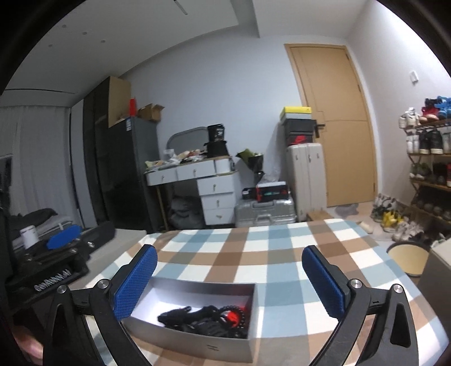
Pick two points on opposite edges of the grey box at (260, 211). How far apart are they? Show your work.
Physical size ~ 46.3 cm
Edges: (234, 214), (294, 209)
Apparent size = sqrt((294 - 234)**2 + (214 - 209)**2) = 60 px
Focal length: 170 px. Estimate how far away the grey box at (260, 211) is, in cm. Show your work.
Distance = focal length * physical size / apparent size = 170 * 46.3 / 60 = 131.2 cm
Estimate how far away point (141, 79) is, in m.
1.988
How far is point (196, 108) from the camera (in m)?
1.928
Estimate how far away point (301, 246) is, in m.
0.396
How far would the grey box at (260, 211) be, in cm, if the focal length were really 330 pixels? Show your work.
Distance = focal length * physical size / apparent size = 330 * 46.3 / 60 = 254.6 cm
